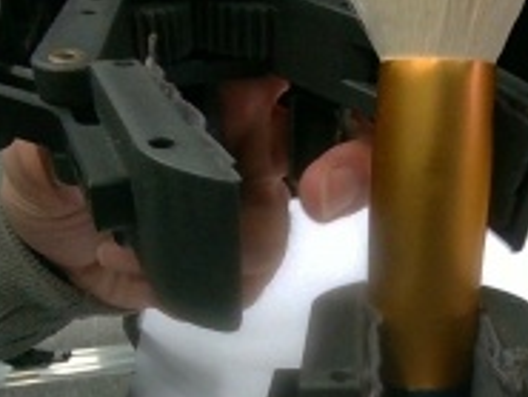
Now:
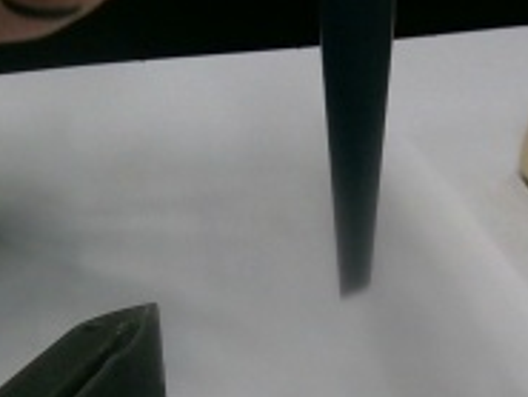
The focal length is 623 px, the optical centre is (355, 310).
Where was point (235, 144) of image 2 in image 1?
hidden
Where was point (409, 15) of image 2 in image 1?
out of view
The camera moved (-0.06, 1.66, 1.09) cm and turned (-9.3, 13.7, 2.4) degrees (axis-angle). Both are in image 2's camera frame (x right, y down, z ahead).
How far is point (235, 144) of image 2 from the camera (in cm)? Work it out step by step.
In image 1: hidden, so can't triangulate
Depth: about 40.4 cm
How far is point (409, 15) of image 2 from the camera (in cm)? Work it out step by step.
In image 1: out of view, so can't triangulate
Depth: about 62.8 cm
